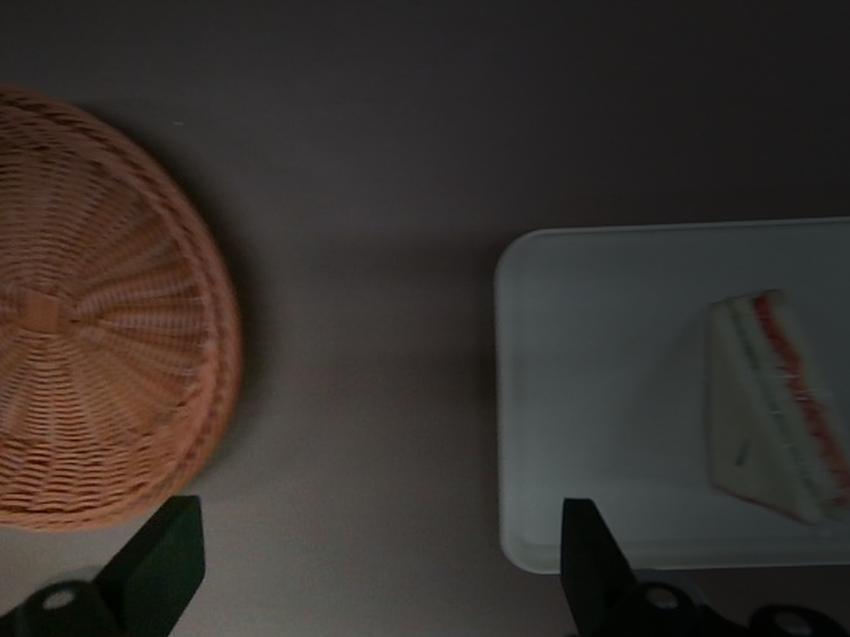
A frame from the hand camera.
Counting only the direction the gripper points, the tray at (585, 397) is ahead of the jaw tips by 27 cm.
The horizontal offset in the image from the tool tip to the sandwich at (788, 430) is 23 cm right.
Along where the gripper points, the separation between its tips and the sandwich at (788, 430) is 19 cm.
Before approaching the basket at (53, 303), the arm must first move 25 cm left and 1 cm up.
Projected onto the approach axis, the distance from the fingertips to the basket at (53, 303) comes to 26 cm.
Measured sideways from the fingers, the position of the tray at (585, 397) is 12 cm right.
